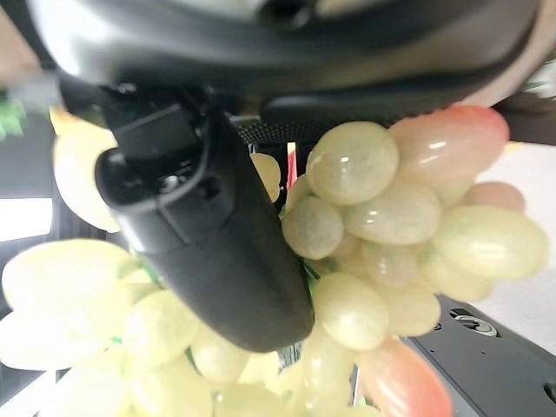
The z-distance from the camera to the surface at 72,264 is 7.4 cm.
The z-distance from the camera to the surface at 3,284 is 6.9 cm.
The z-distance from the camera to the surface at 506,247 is 7.1 cm.
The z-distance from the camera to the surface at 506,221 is 7.3 cm.
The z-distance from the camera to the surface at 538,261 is 7.3 cm.
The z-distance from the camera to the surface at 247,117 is 6.3 cm.
